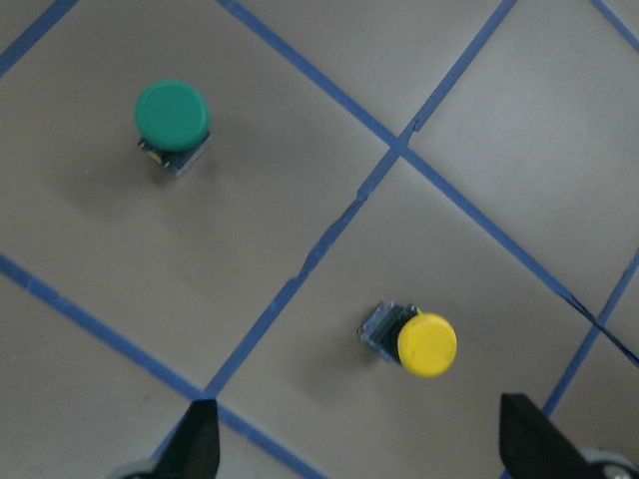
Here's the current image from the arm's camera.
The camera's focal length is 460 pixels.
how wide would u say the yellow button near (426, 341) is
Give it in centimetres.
3.7
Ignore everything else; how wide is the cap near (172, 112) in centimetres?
3.7
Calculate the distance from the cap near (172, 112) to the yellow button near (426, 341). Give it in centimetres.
19.3
